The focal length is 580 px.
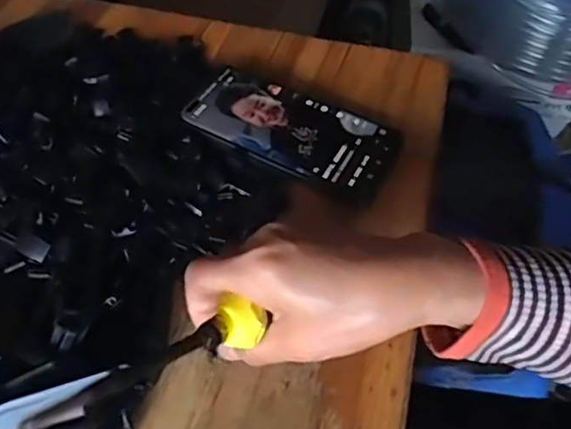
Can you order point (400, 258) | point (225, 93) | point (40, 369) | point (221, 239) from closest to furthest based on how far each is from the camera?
point (400, 258)
point (40, 369)
point (221, 239)
point (225, 93)

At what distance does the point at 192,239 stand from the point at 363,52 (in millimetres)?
243

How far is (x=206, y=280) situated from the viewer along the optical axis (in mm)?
292

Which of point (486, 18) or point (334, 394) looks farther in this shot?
point (486, 18)

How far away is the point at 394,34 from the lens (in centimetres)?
110.2

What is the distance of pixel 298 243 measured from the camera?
0.28 meters

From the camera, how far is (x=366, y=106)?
0.47 m

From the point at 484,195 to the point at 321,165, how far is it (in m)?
0.30

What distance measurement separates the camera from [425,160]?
0.42 metres

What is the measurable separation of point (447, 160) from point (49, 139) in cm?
42.8

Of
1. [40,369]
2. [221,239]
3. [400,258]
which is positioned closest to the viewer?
[400,258]

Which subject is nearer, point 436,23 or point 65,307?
point 65,307

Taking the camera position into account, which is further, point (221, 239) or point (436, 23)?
point (436, 23)

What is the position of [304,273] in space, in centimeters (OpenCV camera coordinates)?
(0.9, 2.6, 27.6)

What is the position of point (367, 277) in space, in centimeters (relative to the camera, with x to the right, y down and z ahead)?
(3.9, 2.8, 27.6)

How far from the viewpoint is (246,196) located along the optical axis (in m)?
0.40

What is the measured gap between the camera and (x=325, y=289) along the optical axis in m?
0.28

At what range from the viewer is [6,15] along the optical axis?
53.9 cm

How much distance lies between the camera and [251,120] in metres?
0.44

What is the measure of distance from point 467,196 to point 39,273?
45.5cm

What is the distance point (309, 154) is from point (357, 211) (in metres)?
0.06

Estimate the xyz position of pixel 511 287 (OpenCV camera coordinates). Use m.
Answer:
(0.110, 0.034, 0.286)
